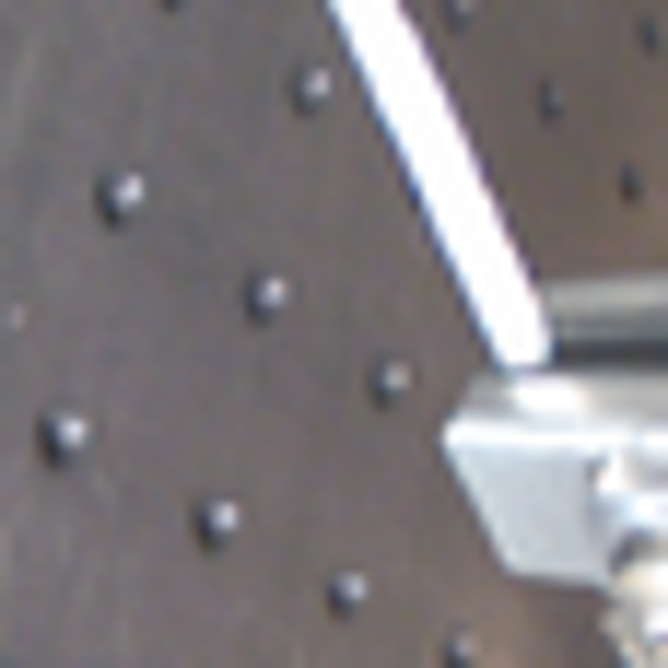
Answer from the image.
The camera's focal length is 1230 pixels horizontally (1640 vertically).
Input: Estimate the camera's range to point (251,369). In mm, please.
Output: 169 mm.
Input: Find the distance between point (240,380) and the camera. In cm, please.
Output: 16.7 cm.
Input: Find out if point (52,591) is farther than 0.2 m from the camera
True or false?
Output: False.
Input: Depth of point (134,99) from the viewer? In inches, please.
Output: 6.2 in.
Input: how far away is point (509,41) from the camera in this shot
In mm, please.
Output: 208 mm.
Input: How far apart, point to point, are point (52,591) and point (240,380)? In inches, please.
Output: 1.4 in.
